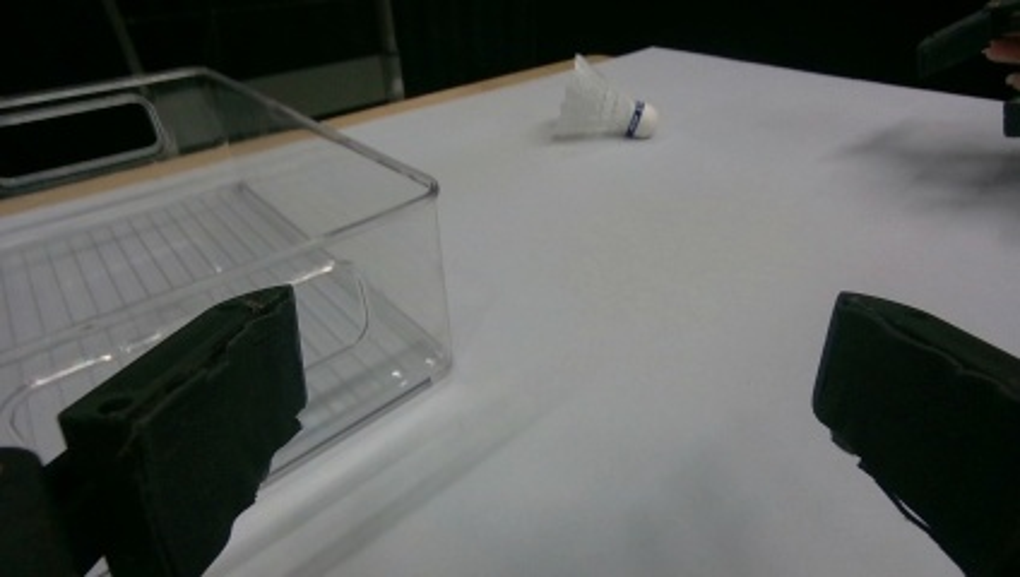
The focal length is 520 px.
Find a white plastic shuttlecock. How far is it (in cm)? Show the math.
Pixel: (600, 111)
Edge pixels: (566, 95), (656, 122)
Apparent size = √((656 - 566)² + (122 - 95)²) = 94 px
True size ≈ 7.4 cm
Distance from the camera = focal length · true size / apparent size = 520 · 7.4 / 94 = 40.9 cm
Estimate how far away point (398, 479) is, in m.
0.171
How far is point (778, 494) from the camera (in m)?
0.163
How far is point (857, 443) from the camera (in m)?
0.080
